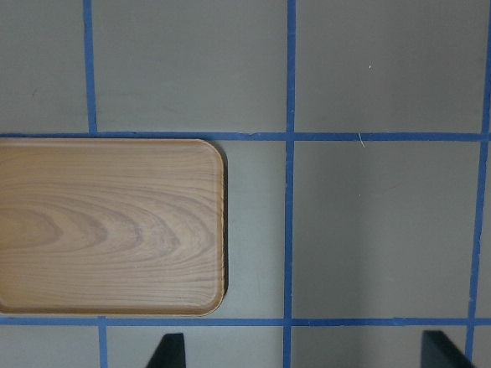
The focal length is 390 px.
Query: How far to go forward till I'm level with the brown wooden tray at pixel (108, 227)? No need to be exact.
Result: 33 centimeters
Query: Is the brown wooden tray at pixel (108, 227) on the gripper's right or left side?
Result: left
